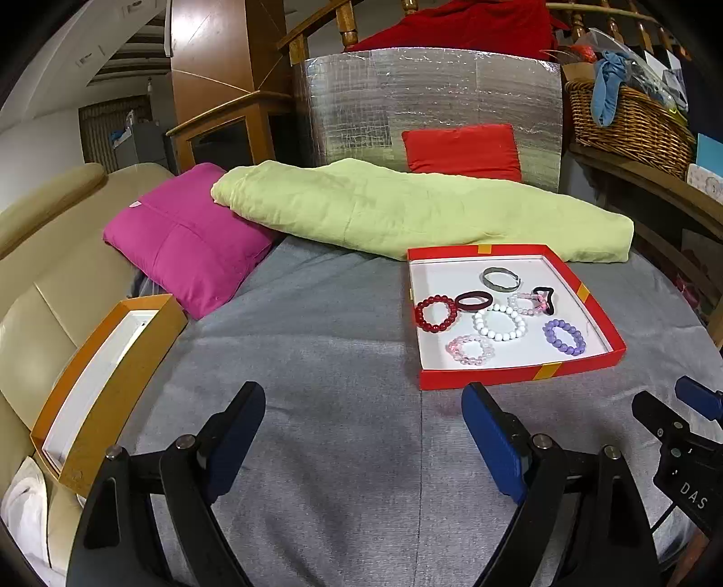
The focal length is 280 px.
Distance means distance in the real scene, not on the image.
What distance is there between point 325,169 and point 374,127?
15.57 inches

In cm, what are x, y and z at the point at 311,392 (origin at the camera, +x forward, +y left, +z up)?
(28.3, 5.3, -8.9)

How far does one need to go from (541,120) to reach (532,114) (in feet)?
0.131

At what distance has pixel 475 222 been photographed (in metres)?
0.459

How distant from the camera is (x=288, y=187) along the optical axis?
466mm

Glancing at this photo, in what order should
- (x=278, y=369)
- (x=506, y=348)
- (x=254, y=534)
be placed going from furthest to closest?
(x=278, y=369)
(x=506, y=348)
(x=254, y=534)

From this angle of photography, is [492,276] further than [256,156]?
No

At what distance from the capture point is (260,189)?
18.04 inches

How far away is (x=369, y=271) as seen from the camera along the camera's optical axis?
0.470 meters

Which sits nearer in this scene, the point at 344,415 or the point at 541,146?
the point at 344,415

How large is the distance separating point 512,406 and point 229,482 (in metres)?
0.254

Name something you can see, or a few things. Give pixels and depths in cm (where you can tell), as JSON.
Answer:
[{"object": "red tray", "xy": [520, 377], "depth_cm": 24.6}, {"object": "magenta cushion", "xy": [190, 239], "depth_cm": 44.4}, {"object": "silver bangle", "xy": [500, 278]}, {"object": "beige sofa", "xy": [41, 280]}, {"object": "orange box", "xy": [109, 389]}, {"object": "red cushion", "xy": [463, 151], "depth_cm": 79.9}]

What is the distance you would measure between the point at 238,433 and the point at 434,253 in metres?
0.434

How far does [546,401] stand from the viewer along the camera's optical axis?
0.740 ft

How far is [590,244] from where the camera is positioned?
39.8 cm

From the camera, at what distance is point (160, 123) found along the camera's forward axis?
2643mm

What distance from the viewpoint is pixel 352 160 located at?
0.741 meters

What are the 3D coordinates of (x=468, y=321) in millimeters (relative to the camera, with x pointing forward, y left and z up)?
(334, -137, -15)
